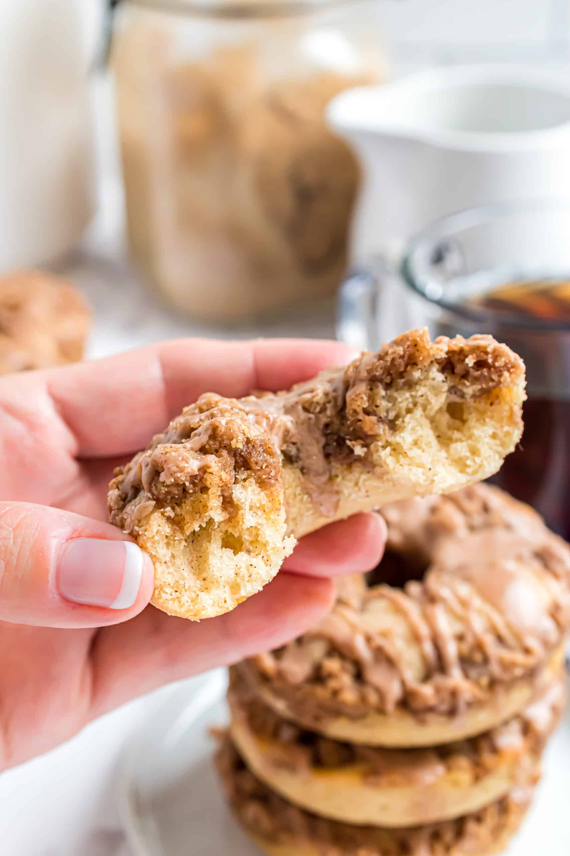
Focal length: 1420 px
In this picture, how far from the camera is the bitten donut at pixel x=310, y=463, in cm? Answer in a sentence. Answer: In camera coordinates, the bitten donut at pixel x=310, y=463 has a depth of 25.1 centimetres.
Compute the depth of point x=459, y=354 in camera coordinates. Answer in cm. Answer in a sentence. Answer: The distance from the camera to point x=459, y=354 is 24.0 centimetres.
Depth estimate for point x=30, y=735, please. Answer in cm. Answer in a sentence. Answer: Point x=30, y=735 appears at a camera distance of 28.6 centimetres.
Find the distance between point x=444, y=524 and the camera. Answer in cm. Answer in a sentence. Answer: Point x=444, y=524 is at a depth of 31.5 centimetres.
How far back from the lens is point x=6, y=404, in cm? Answer in a sentence. Answer: The picture puts point x=6, y=404 at a depth of 29.0 centimetres.
For the log: distance between point x=459, y=354 and the bitten donut at pixel x=310, y=463, in cm? Answer in a sentence. Answer: The distance of point x=459, y=354 from the bitten donut at pixel x=310, y=463 is about 3.3 centimetres.
